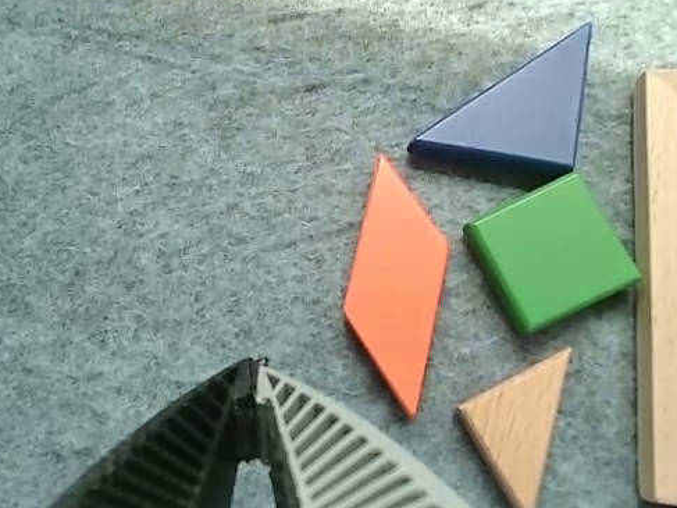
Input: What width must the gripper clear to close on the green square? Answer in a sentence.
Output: It measures about 3.6 centimeters.
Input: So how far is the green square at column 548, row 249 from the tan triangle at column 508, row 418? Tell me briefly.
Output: Just about 4.8 centimeters.
